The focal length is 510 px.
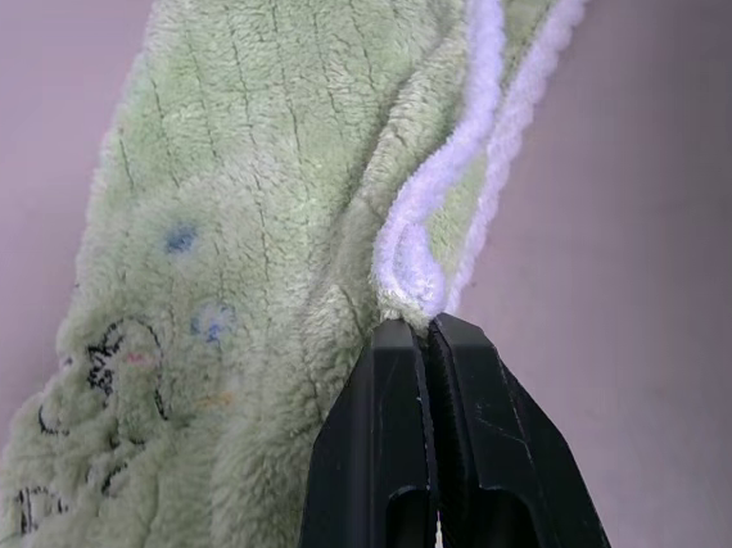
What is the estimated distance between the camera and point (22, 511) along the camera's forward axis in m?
0.103

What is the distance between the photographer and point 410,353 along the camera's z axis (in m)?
0.076

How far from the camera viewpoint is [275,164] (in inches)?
5.18

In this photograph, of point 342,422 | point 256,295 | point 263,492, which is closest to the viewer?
point 342,422

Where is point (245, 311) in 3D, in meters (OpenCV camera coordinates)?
(-0.028, 0.009, 0.117)

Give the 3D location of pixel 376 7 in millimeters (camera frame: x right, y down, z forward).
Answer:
(3, -73, 139)

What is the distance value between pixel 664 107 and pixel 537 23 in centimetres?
4.5

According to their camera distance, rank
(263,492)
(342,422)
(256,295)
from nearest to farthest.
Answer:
(342,422) → (263,492) → (256,295)

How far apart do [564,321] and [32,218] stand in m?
0.163

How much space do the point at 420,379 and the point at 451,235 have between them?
52mm

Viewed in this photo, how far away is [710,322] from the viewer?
0.128m

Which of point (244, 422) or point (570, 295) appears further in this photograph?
point (570, 295)

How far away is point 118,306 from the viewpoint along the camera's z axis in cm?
12.4

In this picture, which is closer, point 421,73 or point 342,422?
point 342,422

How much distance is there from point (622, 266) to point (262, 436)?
102 millimetres

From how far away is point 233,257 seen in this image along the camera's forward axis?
0.124 metres

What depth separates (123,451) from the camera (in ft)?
0.345

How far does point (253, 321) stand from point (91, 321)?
0.042 m

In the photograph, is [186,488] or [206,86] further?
[206,86]

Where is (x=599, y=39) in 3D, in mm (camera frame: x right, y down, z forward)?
(70, -71, 152)

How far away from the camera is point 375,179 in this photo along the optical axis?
118mm

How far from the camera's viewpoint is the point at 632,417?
0.123 metres
